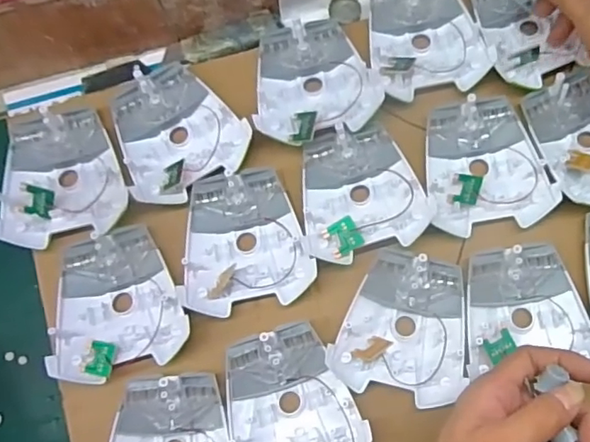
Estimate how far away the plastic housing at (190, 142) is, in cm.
44.1
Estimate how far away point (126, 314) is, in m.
0.403
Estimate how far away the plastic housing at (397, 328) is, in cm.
41.3
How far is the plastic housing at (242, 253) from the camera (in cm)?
42.4
